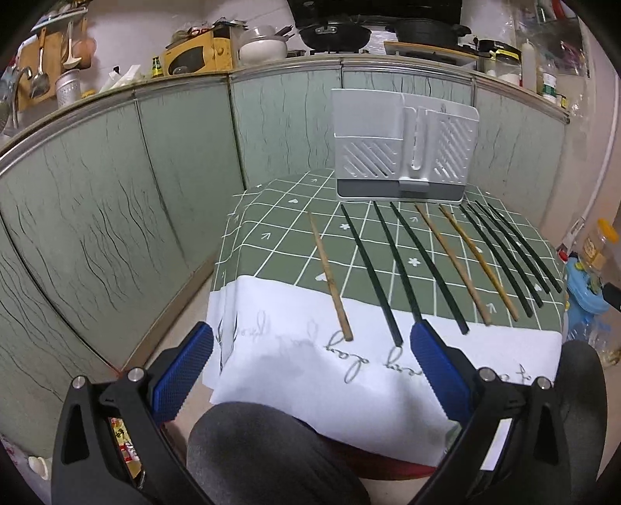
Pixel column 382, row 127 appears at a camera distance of 31 centimeters.
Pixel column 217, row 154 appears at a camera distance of 81 centimeters.
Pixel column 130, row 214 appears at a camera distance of 51 centimeters.
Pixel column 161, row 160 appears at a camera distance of 56 centimeters.
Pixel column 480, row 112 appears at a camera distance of 52 centimeters.
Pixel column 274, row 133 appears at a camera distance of 83 centimeters.
